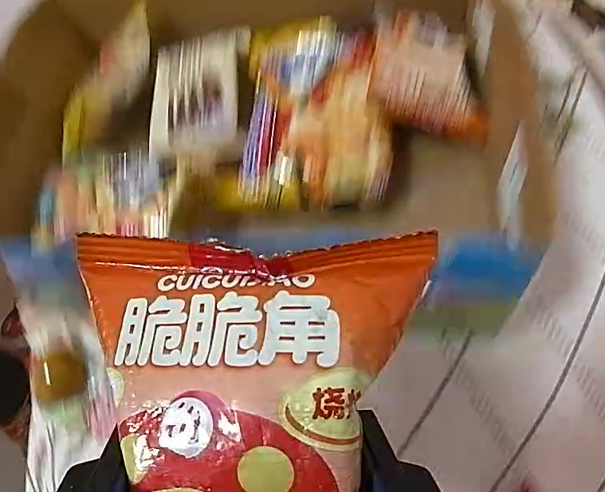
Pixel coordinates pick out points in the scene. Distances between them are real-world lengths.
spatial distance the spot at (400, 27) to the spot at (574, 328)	21.6 cm
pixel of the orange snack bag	(250, 382)
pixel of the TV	Not in this picture
